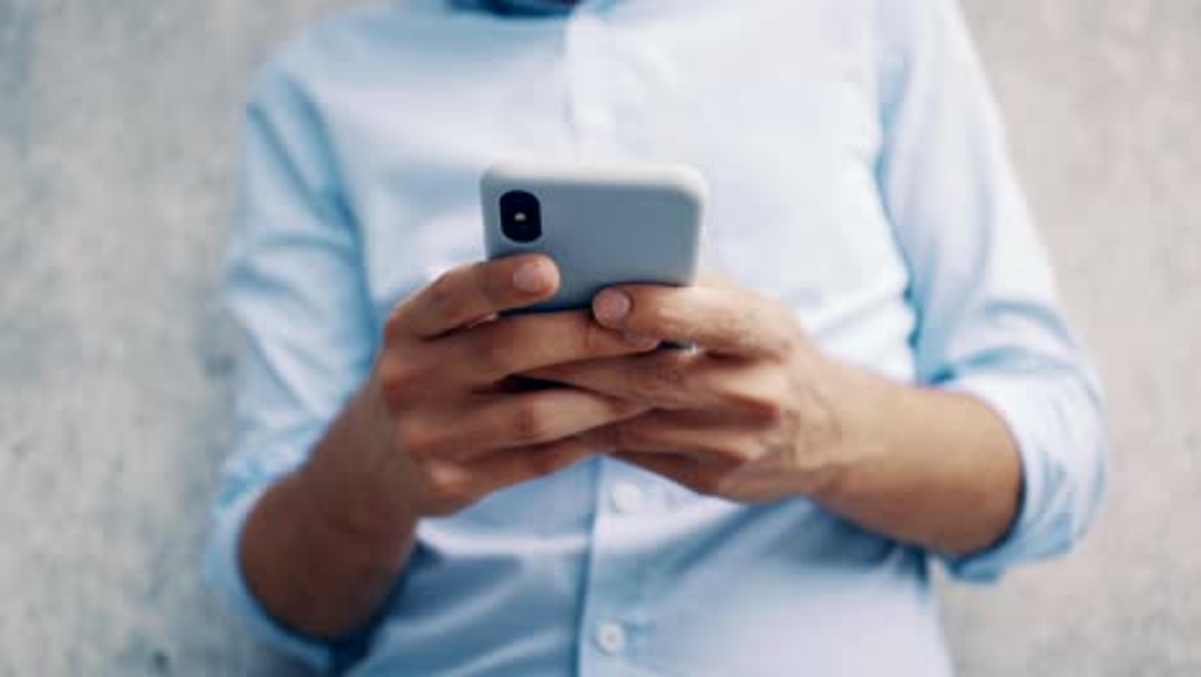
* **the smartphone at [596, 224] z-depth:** 53.6 cm
